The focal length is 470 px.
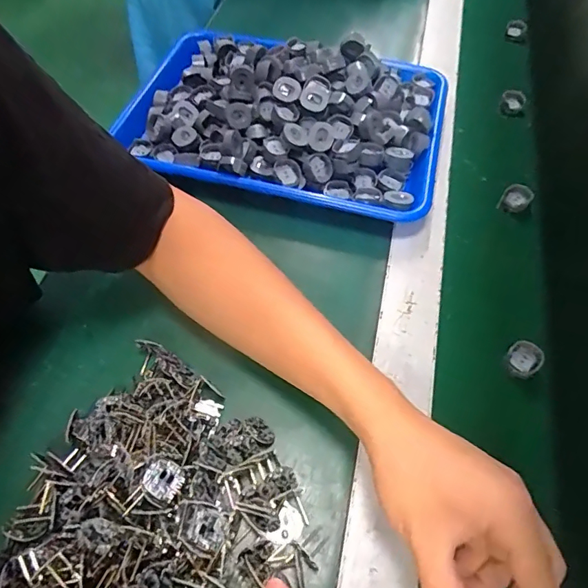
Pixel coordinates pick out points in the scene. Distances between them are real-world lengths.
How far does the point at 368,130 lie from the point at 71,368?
0.36 m

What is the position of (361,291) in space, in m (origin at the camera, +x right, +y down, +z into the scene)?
(0.063, -0.002, 0.435)

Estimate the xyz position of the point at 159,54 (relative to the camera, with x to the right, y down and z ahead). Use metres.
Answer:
(-0.296, -0.527, 1.026)

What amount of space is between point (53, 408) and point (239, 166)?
0.27m

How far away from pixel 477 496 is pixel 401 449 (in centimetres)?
4.5

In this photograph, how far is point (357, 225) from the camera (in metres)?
0.47

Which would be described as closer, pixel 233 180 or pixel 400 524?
pixel 400 524

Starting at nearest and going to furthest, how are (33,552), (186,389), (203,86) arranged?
1. (33,552)
2. (186,389)
3. (203,86)

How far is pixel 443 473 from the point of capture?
255 mm

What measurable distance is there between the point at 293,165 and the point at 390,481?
31.0 cm

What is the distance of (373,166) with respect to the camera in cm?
47.9

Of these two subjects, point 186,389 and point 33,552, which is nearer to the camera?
point 33,552

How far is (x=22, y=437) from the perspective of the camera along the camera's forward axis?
34.6cm

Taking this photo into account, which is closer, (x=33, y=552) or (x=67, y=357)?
(x=33, y=552)

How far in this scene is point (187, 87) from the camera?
1.817ft

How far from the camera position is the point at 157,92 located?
20.37 inches

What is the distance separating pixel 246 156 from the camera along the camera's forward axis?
469mm

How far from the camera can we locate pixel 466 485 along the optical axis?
0.25 meters

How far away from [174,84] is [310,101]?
188 mm

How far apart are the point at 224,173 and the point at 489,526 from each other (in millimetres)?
359

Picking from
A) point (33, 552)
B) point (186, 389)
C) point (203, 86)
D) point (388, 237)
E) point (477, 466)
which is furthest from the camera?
point (203, 86)

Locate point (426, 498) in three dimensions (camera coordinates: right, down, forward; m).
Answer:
(0.073, 0.112, 0.256)

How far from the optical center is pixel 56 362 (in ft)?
1.21
